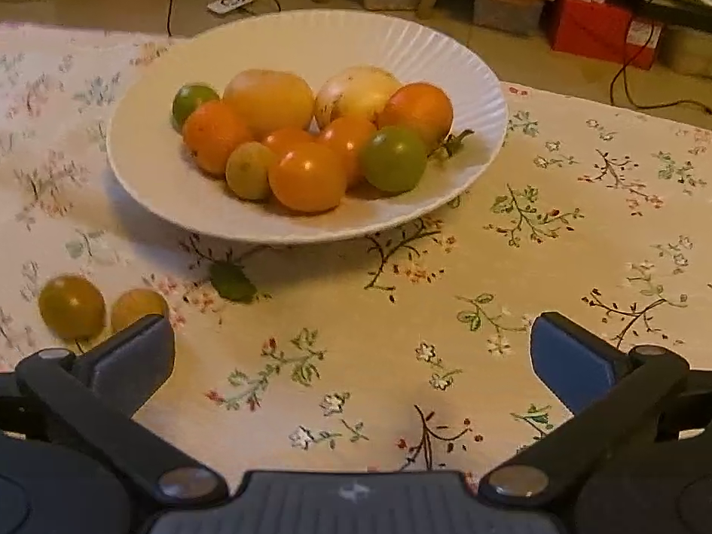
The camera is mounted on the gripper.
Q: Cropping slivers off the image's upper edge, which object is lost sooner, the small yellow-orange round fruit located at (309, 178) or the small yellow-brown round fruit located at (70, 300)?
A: the small yellow-orange round fruit
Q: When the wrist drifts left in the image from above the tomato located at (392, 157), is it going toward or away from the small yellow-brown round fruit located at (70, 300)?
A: toward
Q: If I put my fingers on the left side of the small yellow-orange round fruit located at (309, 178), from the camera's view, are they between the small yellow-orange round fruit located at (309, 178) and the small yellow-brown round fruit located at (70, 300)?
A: yes
